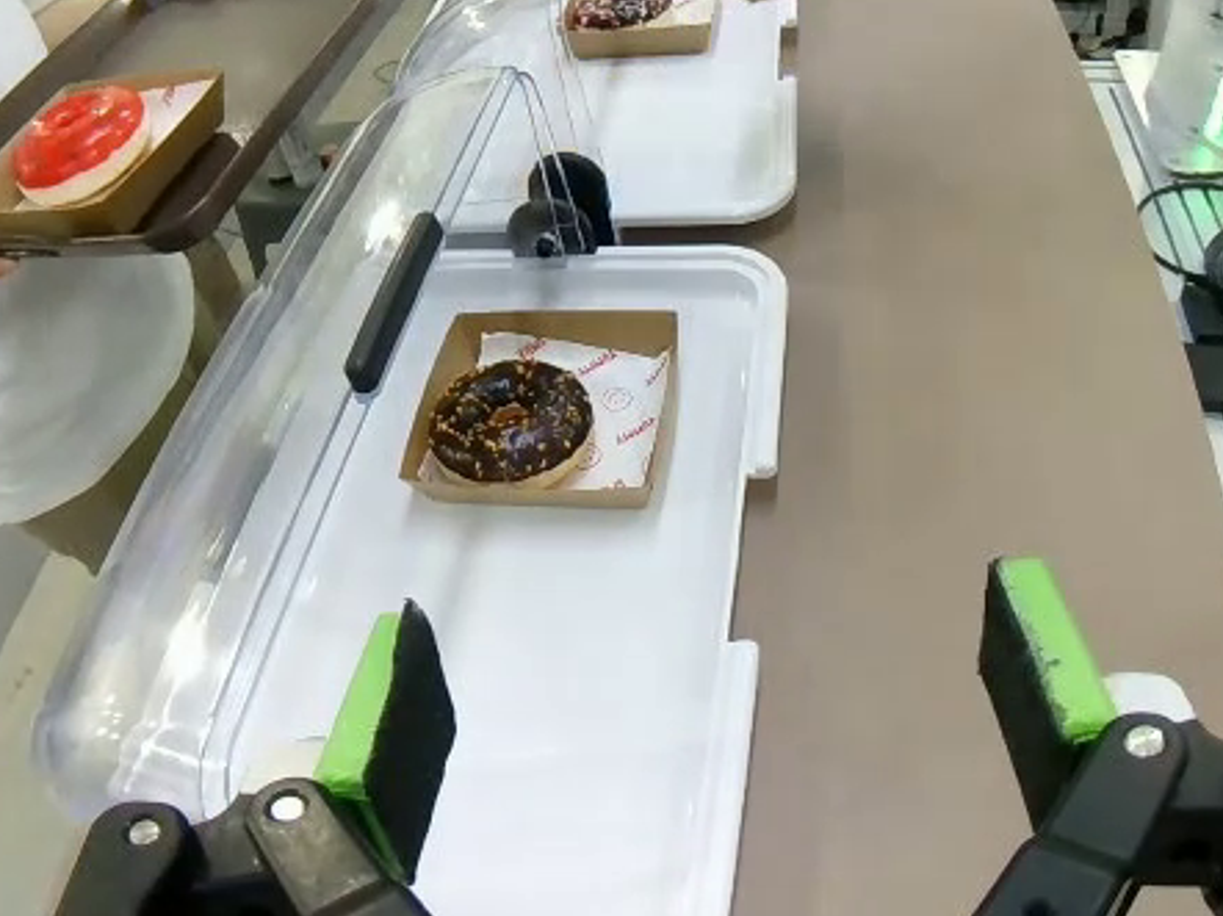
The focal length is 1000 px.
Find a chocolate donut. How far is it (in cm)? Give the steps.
Position in the image: (516, 419)
Edge pixels: (433, 418), (590, 426)
Span in pixels = √((590 − 433)² + (426 − 418)²) = 157 px
True span ≈ 9.0 cm
Depth = focal length × true span ÷ span in pixels = 1000 × 9.0 ÷ 157 = 57.3 cm
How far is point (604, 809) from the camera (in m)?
0.412
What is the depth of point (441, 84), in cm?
53.3
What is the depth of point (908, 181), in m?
0.705
